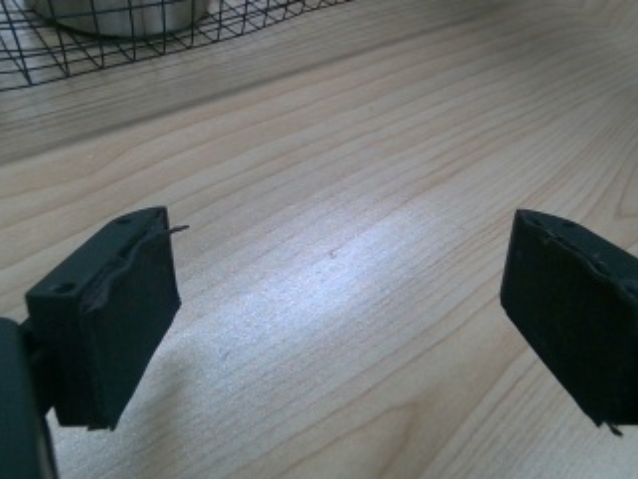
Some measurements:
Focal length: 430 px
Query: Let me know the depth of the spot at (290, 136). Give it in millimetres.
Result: 181 mm
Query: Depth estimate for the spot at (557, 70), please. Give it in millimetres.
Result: 262 mm
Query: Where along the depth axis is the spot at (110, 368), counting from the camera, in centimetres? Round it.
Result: 7 cm
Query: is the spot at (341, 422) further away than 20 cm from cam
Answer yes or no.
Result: no
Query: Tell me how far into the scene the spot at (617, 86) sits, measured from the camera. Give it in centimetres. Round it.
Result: 27 cm
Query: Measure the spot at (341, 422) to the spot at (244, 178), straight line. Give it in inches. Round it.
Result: 4 in
